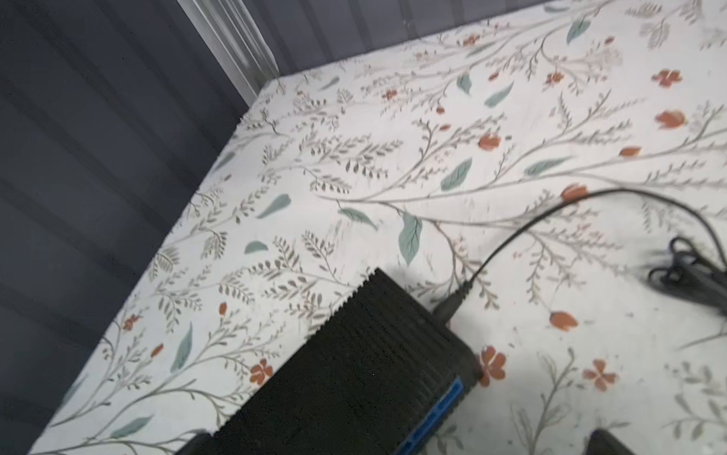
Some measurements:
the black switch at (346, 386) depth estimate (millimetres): 160
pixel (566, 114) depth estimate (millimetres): 241
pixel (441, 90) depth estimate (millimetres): 320
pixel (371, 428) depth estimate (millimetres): 145
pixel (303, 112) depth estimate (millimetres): 395
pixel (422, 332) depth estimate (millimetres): 161
